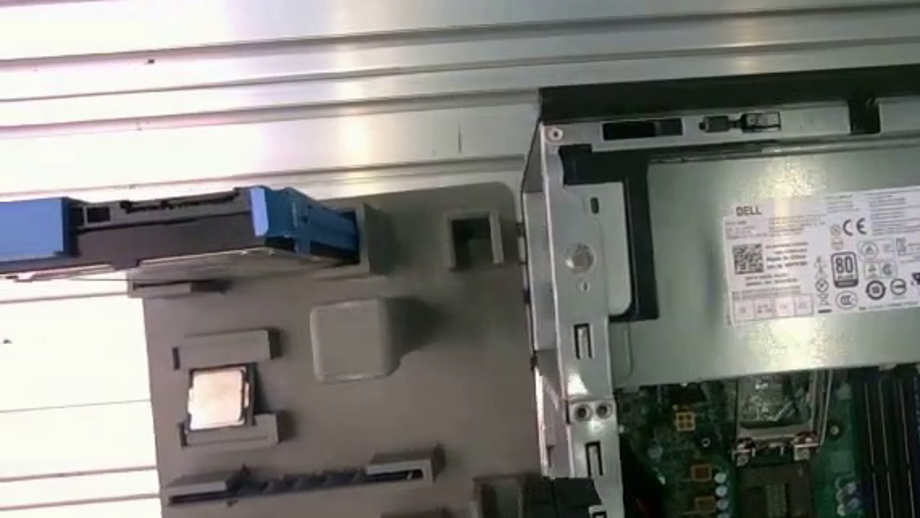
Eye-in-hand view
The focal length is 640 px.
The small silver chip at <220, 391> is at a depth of 14.0 inches.
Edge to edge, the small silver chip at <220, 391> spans 1.4 inches.
